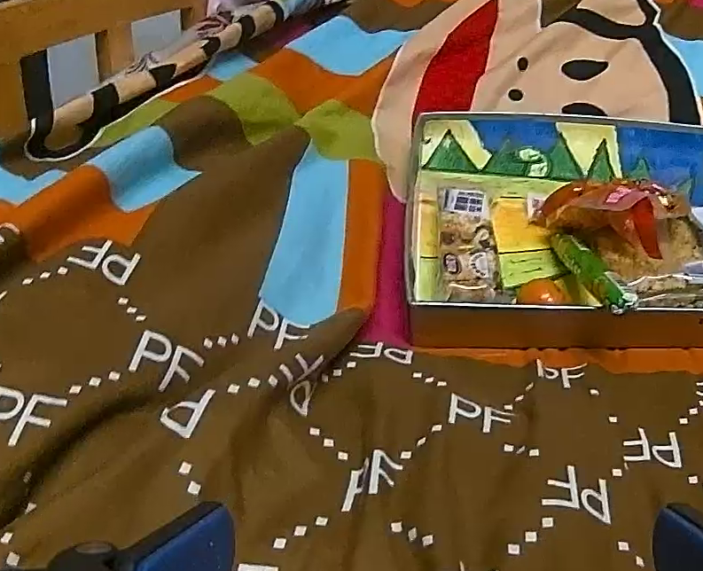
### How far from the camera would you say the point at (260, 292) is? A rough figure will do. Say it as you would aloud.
fourteen inches

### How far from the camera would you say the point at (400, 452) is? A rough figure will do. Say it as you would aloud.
eleven inches

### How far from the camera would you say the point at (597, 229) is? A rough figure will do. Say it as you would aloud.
sixteen inches

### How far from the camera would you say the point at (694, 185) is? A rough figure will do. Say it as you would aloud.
twenty inches

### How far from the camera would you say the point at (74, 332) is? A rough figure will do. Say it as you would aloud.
eleven inches

